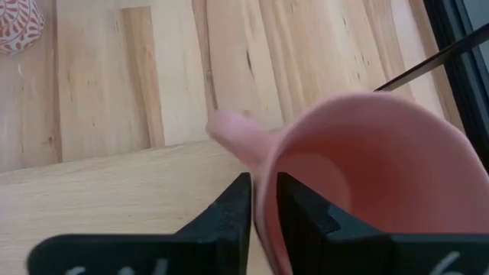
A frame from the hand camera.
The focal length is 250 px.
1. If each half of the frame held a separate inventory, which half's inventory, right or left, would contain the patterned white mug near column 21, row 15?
Left.
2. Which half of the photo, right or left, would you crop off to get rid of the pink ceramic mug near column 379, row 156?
Right.
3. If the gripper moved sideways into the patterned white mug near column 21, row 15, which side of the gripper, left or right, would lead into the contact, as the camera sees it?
Left.
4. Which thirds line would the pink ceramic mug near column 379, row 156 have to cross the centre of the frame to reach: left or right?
Left.
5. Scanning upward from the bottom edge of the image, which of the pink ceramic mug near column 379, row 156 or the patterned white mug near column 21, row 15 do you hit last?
The patterned white mug.
